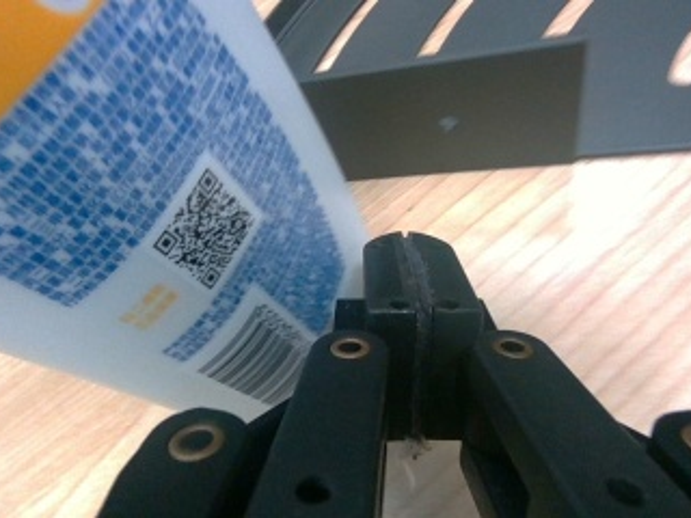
Which is at a greater distance from the camera, the spot at 3,85 or the spot at 199,383? Tell me briefly.
The spot at 199,383 lies farther out.
distance the spot at 374,193 and the spot at 3,85
Report lengths in mm. Tell me briefly.
Around 107 mm.
Measure how far the spot at 579,458 and the spot at 426,374 are from each other. Report lengths in mm. Tell me briefly.
About 30 mm.
closer one? the spot at 370,39 / the spot at 426,374
Tell me briefly.
The spot at 426,374, I think.
How far is the spot at 448,385 from where the picture was taken? Report lengths in mm. Tell me briefly.
Roughly 79 mm.
Which of the spot at 374,193 and the spot at 579,458 is the camera farther from? Tell me briefly.
The spot at 374,193 is more distant.
